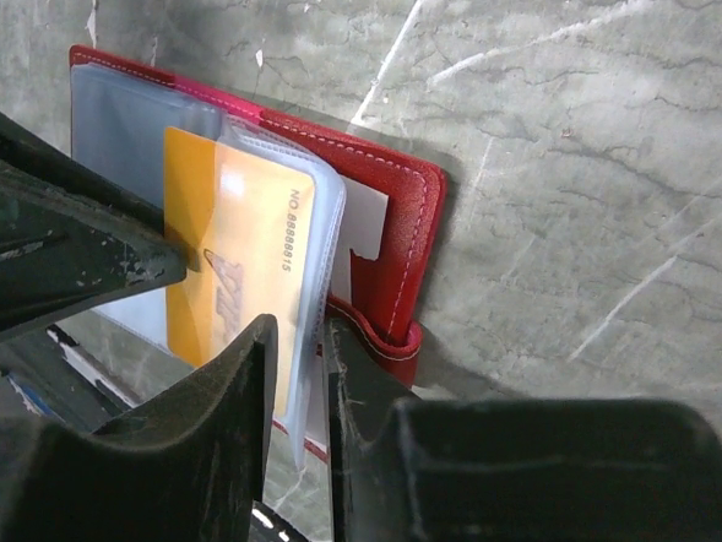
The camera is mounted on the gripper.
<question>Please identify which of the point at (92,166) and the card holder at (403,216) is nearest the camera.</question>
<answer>The card holder at (403,216).</answer>
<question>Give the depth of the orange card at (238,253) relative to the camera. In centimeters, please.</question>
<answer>16 centimeters.</answer>
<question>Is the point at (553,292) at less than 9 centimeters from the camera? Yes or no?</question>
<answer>No.</answer>
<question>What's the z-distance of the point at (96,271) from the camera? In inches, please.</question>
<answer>6 inches.</answer>
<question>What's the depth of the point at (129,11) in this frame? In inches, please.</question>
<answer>7 inches.</answer>
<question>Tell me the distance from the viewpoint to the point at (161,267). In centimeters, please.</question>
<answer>15 centimeters.</answer>
